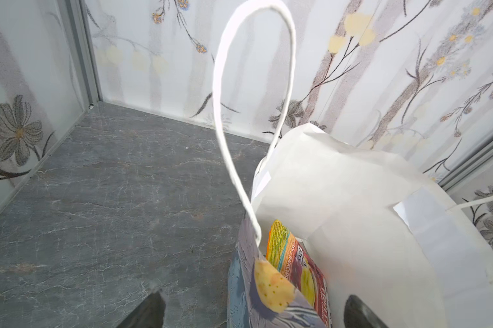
Q: Is the robot's tool lined up with the bright multicoloured snack packet at 287,255, allowing 5 cm of error? Answer yes or no.
A: no
Q: How far in front of the tool tip does the bright multicoloured snack packet at 287,255 sit along the tool axis, ignoring sideways offset? Tell me briefly.
A: Around 13.4 cm to go.
